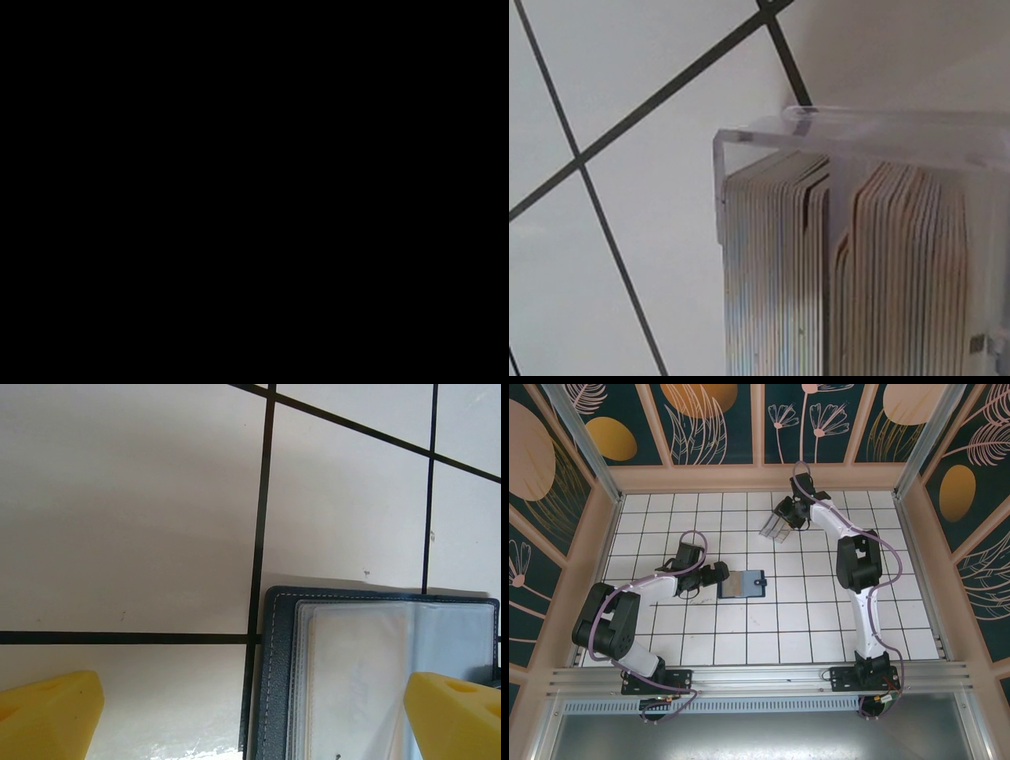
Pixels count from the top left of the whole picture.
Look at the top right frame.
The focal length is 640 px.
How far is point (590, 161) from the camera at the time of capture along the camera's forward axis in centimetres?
23.3

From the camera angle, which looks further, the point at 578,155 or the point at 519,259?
the point at 519,259

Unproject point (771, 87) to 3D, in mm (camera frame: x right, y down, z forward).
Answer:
(4, -27, 176)

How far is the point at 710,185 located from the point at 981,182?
86mm

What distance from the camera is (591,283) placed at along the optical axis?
24.4 centimetres

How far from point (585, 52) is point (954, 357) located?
0.174 m

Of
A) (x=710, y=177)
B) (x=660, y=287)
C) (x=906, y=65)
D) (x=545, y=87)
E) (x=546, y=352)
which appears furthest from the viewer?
(x=546, y=352)

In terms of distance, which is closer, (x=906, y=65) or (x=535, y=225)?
(x=906, y=65)

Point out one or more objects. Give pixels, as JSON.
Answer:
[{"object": "credit cards", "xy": [840, 362]}]

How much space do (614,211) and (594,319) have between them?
4.7 cm

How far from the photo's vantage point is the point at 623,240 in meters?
0.228

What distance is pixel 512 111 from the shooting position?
0.260 metres

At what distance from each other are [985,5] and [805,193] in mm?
66

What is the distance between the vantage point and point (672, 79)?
0.200 meters

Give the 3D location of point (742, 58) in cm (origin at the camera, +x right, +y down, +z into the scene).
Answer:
(-0.4, -3.6, 18.1)

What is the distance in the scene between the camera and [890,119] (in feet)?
0.505

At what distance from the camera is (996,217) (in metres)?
0.140

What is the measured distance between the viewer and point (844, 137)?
15.4 centimetres
